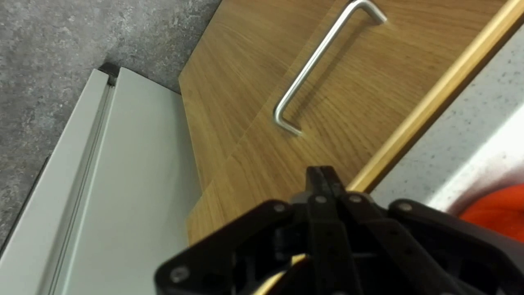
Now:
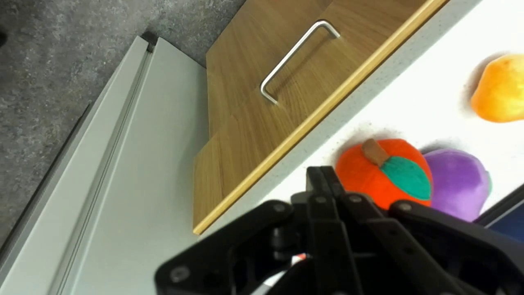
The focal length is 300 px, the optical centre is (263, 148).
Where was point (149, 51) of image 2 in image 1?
[110, 84]
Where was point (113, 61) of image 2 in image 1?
[70, 102]
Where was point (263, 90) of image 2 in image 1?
[278, 117]
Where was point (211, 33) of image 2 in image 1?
[180, 54]
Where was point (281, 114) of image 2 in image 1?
[316, 151]
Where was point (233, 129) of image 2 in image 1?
[237, 175]
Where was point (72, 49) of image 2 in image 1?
[19, 96]
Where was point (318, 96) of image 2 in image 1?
[381, 117]
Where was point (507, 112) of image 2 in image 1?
out of view
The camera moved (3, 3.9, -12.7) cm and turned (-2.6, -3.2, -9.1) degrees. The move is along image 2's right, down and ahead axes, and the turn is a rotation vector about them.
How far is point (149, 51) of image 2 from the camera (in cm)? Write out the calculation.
Same point in image 1: (110, 84)
Lens distortion: small
With the camera's turn undone = (110, 84) rotated by (2.6, 3.2, 9.1) degrees = (142, 50)
Parallax in x = 142 - 149 = -7 px, too small to triangulate
Depth ≈ 91.7 cm
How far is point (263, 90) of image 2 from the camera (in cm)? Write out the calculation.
Same point in image 1: (278, 117)
Lens distortion: small
With the camera's turn undone = (278, 117) rotated by (2.6, 3.2, 9.1) degrees = (301, 107)
Parallax in x = 301 - 263 = 38 px
Pixels from centre = 301 - 263 = 38 px
Depth = (focal length * move right - pixels from centre * move ahead) / parallax = (300 * 3 - 38 * (-12.7)) / 38 = (900 - (-482.6)) / 38 = 1382.6 / 38 = 36.4 cm
